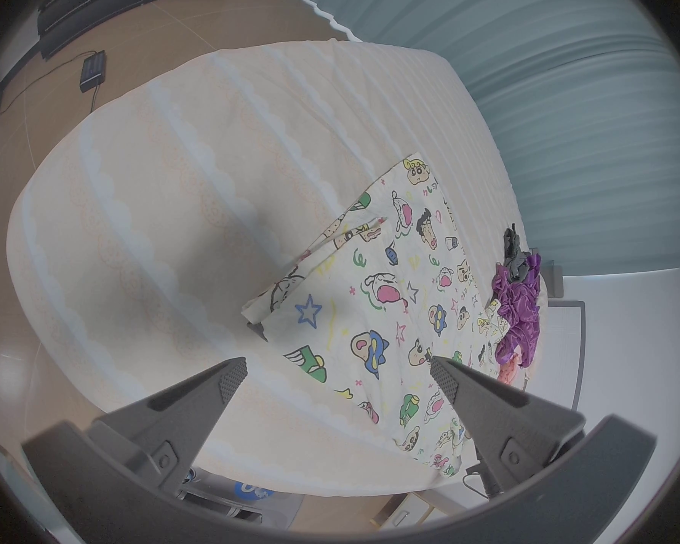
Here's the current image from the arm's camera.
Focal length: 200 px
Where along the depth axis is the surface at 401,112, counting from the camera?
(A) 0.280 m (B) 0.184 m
A
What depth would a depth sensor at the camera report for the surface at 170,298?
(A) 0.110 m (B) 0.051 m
A
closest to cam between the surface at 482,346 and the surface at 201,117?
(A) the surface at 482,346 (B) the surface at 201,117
B
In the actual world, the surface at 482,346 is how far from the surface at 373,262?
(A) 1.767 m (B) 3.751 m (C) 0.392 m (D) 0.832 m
C
